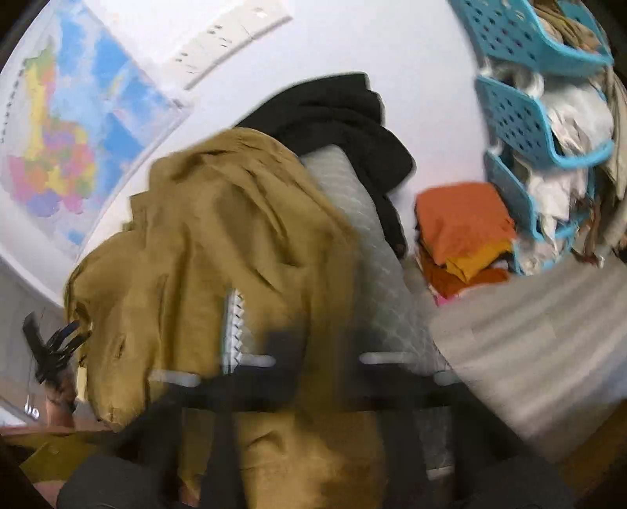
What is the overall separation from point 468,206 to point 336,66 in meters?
0.50

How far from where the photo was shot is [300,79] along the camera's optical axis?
0.35 meters

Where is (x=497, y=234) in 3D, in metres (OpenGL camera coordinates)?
(0.488, 0.069, -0.530)

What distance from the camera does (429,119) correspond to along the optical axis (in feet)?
1.40

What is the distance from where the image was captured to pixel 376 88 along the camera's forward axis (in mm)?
368

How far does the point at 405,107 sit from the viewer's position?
1.323ft

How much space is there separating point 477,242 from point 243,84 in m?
0.66

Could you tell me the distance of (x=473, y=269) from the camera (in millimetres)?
567

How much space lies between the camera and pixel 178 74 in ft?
0.99

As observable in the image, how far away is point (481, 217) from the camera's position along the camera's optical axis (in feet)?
1.82

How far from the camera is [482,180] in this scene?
1.873 ft

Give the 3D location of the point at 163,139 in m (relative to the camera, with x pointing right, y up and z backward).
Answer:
(-0.347, 0.269, -0.414)

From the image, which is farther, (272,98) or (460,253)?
(460,253)

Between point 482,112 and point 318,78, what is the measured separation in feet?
1.25

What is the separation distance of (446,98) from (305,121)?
0.33 metres

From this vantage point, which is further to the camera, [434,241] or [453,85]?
[434,241]

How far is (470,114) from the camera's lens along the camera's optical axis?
40.0cm

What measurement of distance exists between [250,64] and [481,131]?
53.2 centimetres

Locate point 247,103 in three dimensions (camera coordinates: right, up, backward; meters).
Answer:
(-0.137, 0.300, -0.386)

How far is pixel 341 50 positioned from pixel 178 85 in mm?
312

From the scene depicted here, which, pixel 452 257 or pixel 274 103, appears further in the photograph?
pixel 452 257
